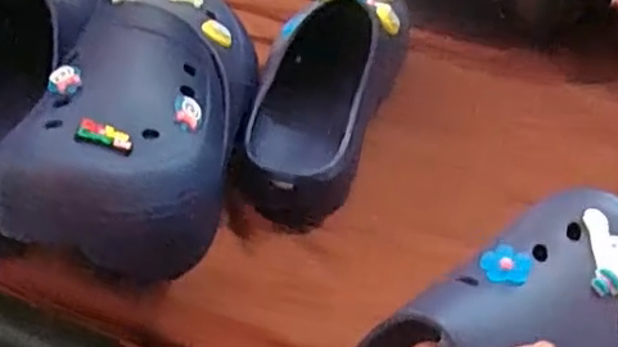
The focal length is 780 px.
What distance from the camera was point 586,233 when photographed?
0.412 meters

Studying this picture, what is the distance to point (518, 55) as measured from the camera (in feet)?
2.307

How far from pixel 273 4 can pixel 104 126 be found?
40.0cm

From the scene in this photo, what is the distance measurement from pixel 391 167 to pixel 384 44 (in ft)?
0.339

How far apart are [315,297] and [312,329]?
21mm

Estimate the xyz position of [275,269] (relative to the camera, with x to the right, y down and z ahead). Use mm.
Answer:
(-22, 62, 503)

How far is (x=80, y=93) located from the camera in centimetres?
42.6

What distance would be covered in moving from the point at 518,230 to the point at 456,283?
5.7 centimetres

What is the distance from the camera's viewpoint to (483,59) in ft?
2.255

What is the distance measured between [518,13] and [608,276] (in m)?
0.379

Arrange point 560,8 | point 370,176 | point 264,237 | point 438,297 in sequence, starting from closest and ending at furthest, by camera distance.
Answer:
1. point 438,297
2. point 264,237
3. point 370,176
4. point 560,8

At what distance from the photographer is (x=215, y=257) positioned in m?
0.496

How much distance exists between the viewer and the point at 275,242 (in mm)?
511

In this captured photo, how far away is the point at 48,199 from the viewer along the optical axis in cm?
39.4

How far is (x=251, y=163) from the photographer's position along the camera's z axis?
529 millimetres

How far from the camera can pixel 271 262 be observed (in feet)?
1.655

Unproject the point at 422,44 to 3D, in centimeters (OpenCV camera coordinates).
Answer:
(10.2, -11.6, 69.8)

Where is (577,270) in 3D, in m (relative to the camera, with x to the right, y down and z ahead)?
(0.140, 0.051, 0.400)

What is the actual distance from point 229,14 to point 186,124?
0.224 metres

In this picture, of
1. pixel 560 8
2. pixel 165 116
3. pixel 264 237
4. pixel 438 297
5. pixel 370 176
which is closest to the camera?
pixel 438 297

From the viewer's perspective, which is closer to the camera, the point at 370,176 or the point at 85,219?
the point at 85,219

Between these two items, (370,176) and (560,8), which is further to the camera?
(560,8)

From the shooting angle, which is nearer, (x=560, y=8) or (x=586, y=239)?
(x=586, y=239)
